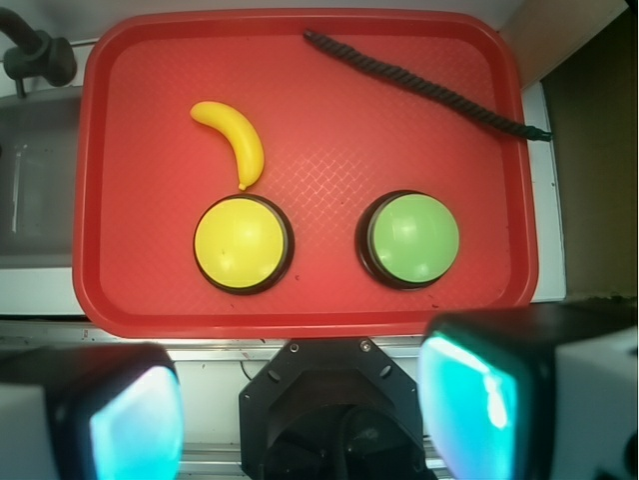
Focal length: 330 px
Q: Which is nearer in depth, the surface at (237,75) or the green button? If it isn't there, say 'absent'.
A: the green button
Q: Is a grey faucet visible? (Y/N)
A: Y
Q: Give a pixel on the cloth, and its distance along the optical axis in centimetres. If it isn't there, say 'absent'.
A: absent
Q: Where in the image can you see a red tray? If it isn't there, say 'absent'.
A: (141,260)
Q: What depth would a depth sensor at the camera report for the yellow button, in centimetres? Round it. If it isn't there, say 'absent'.
A: 28 cm
